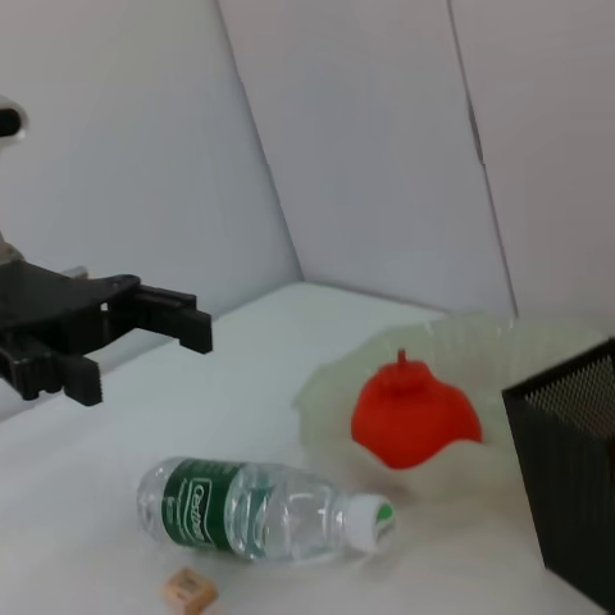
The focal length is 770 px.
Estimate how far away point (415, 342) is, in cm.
64.2
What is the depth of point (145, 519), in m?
0.53
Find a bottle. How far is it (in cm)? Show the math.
Pixel: (255, 511)
Edges: (261, 559), (271, 464)
Apparent size = √((271 - 261)² + (559 - 464)²) = 96 px
True size ≈ 5.7 cm
Depth = focal length × true size / apparent size = 770 × 5.7 / 96 = 45.7 cm
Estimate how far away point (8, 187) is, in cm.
87.4
